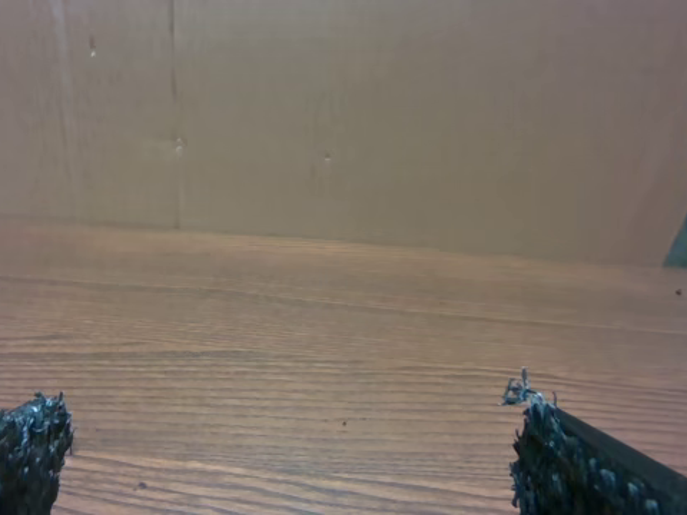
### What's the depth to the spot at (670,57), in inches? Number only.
22.4

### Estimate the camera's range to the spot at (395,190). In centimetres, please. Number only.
62.2

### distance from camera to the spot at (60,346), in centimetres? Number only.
37.6

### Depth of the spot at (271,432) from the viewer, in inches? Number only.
12.8

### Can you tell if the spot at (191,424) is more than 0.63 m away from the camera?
Nope.

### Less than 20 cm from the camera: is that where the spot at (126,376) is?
Nope.

